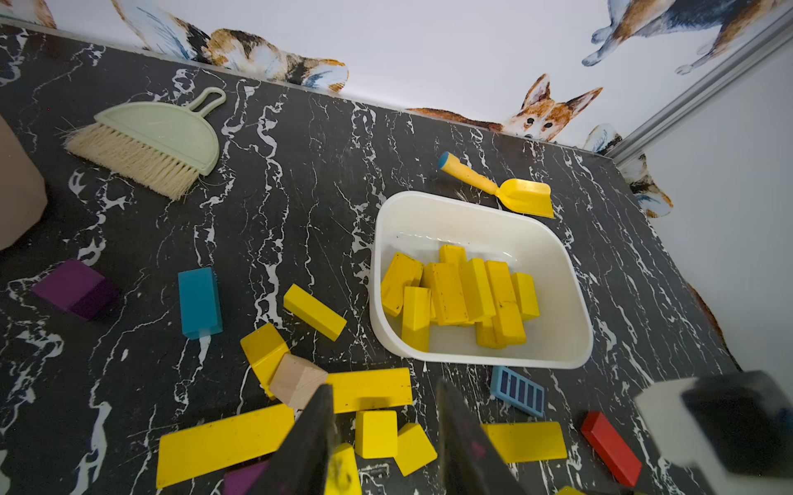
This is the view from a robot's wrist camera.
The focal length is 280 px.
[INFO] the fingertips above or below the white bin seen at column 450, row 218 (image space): below
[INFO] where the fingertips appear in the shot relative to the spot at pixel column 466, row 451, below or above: above
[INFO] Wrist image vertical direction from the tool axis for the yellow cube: down
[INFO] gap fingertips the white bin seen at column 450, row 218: 257 millimeters
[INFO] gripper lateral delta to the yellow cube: left: 10 millimeters
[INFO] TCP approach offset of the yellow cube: 71 millimeters
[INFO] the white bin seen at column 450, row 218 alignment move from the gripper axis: right: 74 millimeters, then down: 39 millimeters
